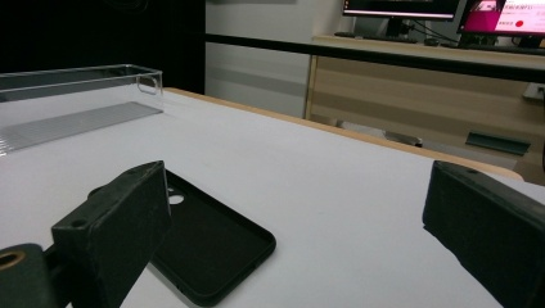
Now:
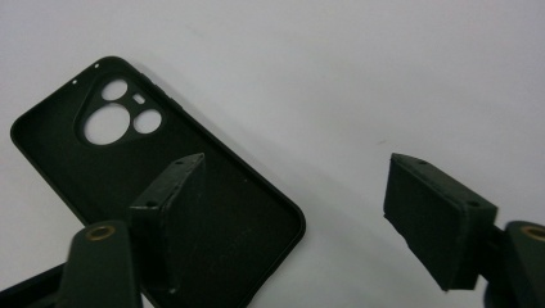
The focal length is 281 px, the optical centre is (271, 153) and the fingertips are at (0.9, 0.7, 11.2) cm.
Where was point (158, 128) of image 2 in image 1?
[181, 202]
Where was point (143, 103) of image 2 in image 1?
[172, 191]
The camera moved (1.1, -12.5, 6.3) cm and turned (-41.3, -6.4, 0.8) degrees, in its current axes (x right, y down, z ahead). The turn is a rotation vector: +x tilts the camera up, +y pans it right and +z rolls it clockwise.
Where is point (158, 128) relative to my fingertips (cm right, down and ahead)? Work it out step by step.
In image 1: (181, 202)
Lens distortion: small
Without the rotation = (181, 202) rotated by (41.3, 6.4, -0.8) degrees = (204, -16)
Parallax in y = -16 - 128 = -144 px
Pixels from centre = -16 - 153 = -169 px
Depth = (focal length * move down - pixels from centre * move ahead) / parallax = (281 * (-12.5) - (-169) * 6.3) / (-144) = (-3512.5 - (-1064.7)) / (-144) = -2447.8 / (-144) = 17.0 cm
Right of the camera = (x - centre x) * depth / focal length = (158 - 271) * 17.0 / 281 = -6.8 cm
Down from the camera = (y - centre y) * depth / focal length = (128 - 153) * 17.0 / 281 = -1.5 cm
Offset = (right, down, depth) - fingertips = (-6.8, -1.5, 17.0) - (0.9, 0.7, 11.2) = (-7.7, -2.2, 5.8) cm
Between the fingers? no
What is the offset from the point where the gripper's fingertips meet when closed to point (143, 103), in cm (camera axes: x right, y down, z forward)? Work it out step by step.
In image 1: (172, 191)
Lens distortion: small
Without the rotation = (172, 191) rotated by (41.3, 6.4, -0.8) degrees = (192, -30)
Parallax in y = -30 - 103 = -133 px
Pixels from centre = -30 - 153 = -183 px
Depth = (focal length * move down - pixels from centre * move ahead) / parallax = (281 * (-12.5) - (-183) * 6.3) / (-133) = (-3512.5 - (-1152.9)) / (-133) = -2359.6 / (-133) = 17.7 cm
Right of the camera = (x - centre x) * depth / focal length = (143 - 271) * 17.7 / 281 = -8.1 cm
Down from the camera = (y - centre y) * depth / focal length = (103 - 153) * 17.7 / 281 = -3.1 cm
Offset = (right, down, depth) - fingertips = (-8.1, -3.1, 17.7) - (0.9, 0.7, 11.2) = (-9.0, -3.8, 6.5) cm
Between the fingers? no
